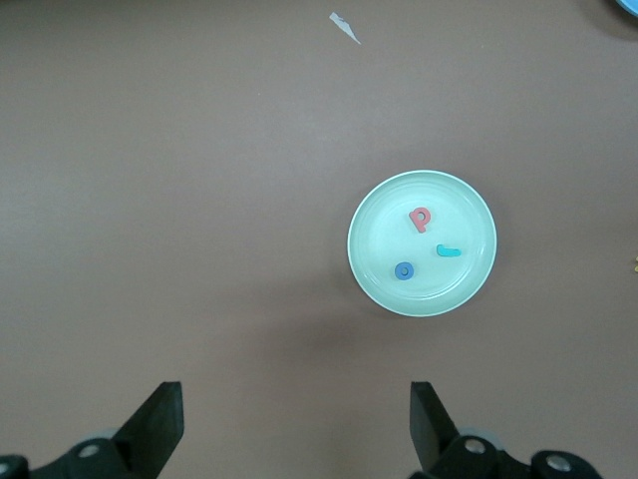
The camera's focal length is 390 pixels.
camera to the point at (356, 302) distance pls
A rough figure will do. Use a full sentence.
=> The range from the camera to the point at (356, 302) is 554 mm.
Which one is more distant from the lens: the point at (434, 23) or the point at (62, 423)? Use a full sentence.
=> Measured from the camera, the farther of the point at (434, 23) and the point at (62, 423) is the point at (62, 423).
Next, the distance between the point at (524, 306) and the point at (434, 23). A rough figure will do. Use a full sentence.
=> Measured in 3D, the distance from the point at (524, 306) to the point at (434, 23) is 404 mm.
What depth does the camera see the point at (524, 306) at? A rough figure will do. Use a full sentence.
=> The distance between the camera and the point at (524, 306) comes out to 543 mm.
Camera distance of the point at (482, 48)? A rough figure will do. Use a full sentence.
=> Measured from the camera, the point at (482, 48) is 500 mm away.
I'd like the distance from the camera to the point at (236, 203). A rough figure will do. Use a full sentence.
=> Along the camera's viewing axis, the point at (236, 203) is 543 mm out.
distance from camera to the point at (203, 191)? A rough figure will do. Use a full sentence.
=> The distance between the camera and the point at (203, 191) comes out to 543 mm.
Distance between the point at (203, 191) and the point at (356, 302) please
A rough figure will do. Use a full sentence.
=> A string stretched from the point at (203, 191) to the point at (356, 302) would measure 268 mm.
